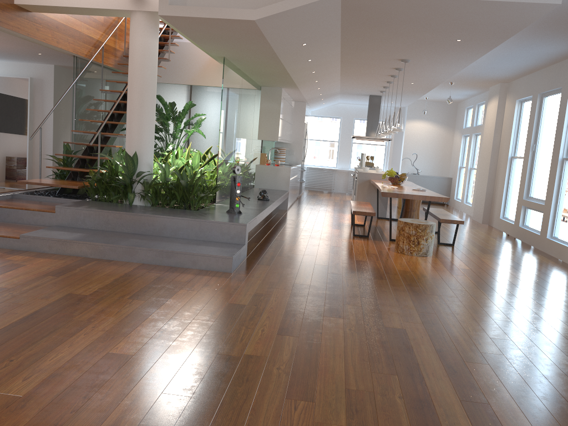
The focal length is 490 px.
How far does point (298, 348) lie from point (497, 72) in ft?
23.5

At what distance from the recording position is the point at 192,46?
9.78 metres

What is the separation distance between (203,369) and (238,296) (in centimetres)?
129

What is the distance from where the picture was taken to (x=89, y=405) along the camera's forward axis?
2157 mm

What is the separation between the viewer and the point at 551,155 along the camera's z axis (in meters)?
7.27

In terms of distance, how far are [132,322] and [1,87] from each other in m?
7.94

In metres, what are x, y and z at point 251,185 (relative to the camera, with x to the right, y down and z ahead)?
(-0.60, -0.51, 9.16)

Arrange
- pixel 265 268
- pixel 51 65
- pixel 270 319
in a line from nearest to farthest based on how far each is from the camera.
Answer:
pixel 270 319 < pixel 265 268 < pixel 51 65

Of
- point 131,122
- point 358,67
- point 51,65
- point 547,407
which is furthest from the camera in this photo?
point 51,65

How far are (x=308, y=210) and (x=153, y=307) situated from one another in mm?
6322

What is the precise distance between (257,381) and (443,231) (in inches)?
254

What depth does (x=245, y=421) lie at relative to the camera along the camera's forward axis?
6.98 feet

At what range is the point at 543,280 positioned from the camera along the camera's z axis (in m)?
5.24

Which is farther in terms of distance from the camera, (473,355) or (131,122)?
(131,122)

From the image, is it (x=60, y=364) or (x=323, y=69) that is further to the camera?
(x=323, y=69)

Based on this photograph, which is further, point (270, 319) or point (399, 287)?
point (399, 287)

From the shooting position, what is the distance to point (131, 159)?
5.62 m

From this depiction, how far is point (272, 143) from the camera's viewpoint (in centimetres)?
1148

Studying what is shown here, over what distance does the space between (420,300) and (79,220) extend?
3.60m

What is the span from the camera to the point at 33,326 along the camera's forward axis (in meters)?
2.95

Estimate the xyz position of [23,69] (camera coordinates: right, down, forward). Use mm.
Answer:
(-4846, -2673, 9134)

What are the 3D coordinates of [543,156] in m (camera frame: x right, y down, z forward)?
(3.97, -0.86, 7.54)

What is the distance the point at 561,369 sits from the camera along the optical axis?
2.95 metres
